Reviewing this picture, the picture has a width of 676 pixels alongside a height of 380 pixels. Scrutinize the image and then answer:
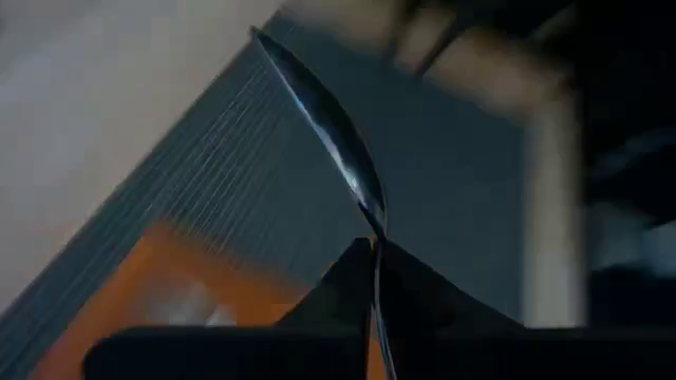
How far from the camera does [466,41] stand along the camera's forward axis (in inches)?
21.29

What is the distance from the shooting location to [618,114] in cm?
57.0

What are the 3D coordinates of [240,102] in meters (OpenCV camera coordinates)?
(-0.103, -0.093, 0.350)

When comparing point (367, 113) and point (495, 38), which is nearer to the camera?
point (367, 113)

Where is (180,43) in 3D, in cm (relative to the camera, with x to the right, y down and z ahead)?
(-17.7, -16.5, 37.3)

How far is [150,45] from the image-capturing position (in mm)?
360

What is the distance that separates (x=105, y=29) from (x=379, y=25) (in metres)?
0.34

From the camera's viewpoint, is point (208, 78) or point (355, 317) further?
point (208, 78)

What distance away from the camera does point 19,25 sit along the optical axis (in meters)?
0.33

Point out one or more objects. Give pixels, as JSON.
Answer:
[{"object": "fork", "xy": [343, 158]}]

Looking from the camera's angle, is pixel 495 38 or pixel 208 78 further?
pixel 495 38

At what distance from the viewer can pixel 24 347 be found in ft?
0.68

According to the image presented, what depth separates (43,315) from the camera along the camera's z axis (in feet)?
0.71

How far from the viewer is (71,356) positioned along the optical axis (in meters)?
0.21

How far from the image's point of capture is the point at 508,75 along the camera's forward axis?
52.3cm

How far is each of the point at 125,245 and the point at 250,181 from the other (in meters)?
0.11

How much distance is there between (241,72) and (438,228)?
0.878 feet

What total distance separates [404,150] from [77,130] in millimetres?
310
